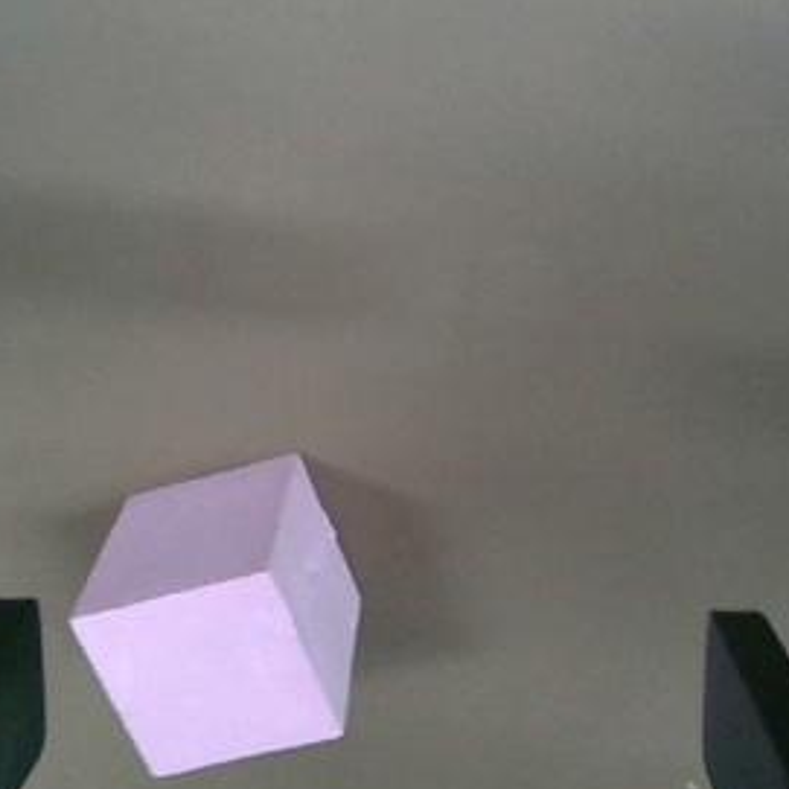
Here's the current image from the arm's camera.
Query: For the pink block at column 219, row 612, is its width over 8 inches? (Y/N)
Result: N
